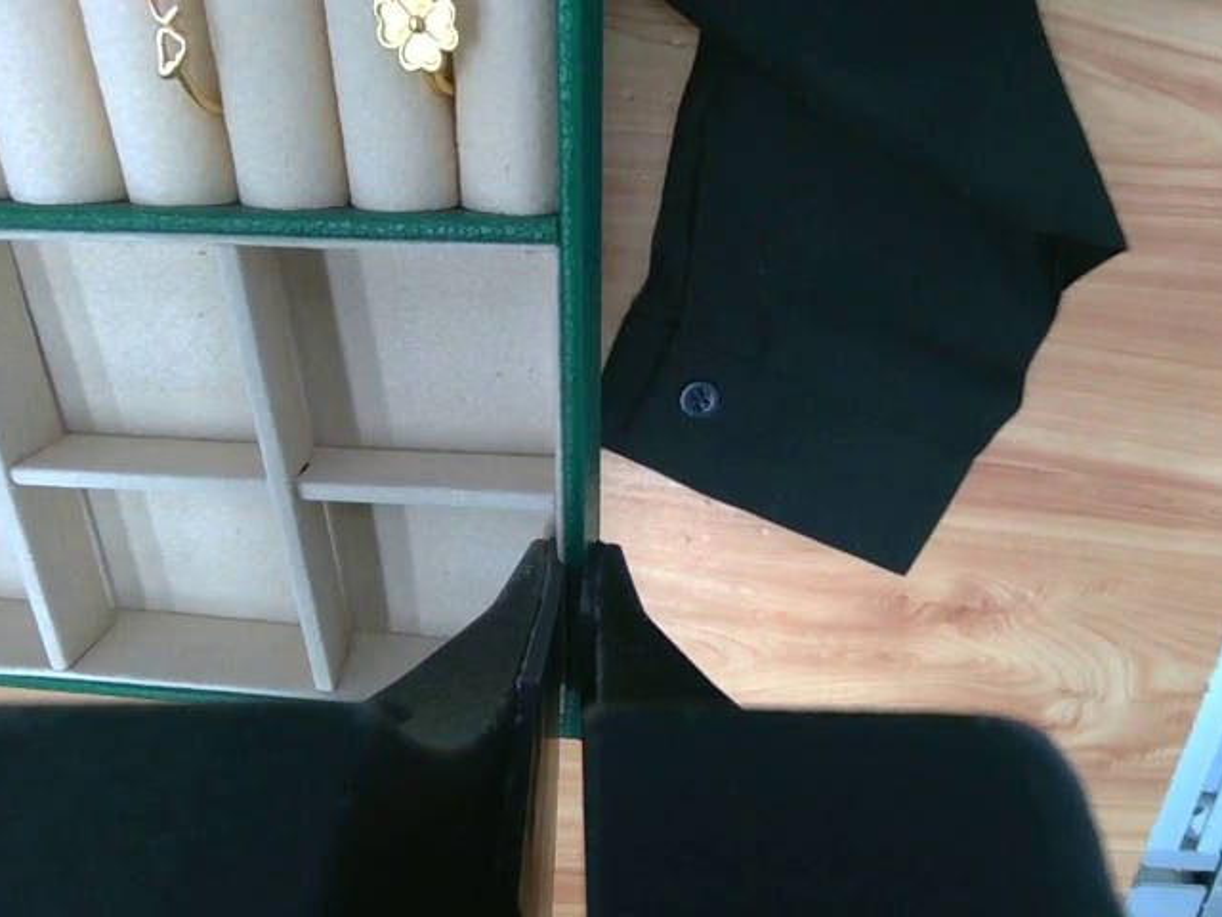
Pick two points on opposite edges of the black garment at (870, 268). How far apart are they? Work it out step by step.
Real span ~ 12.6 cm
Edges: (655, 230), (1057, 302)
Apparent span = sqrt((1057 - 655)**2 + (302 - 230)**2) = 408 px
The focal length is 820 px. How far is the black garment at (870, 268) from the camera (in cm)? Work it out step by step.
Depth = focal length * real span / apparent span = 820 * 12.6 / 408 = 25.3 cm
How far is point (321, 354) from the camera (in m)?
0.15
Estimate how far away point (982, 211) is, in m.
0.24
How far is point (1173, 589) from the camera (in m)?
0.29
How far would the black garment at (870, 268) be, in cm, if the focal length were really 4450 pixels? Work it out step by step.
Depth = focal length * real span / apparent span = 4450 * 12.6 / 408 = 137.4 cm
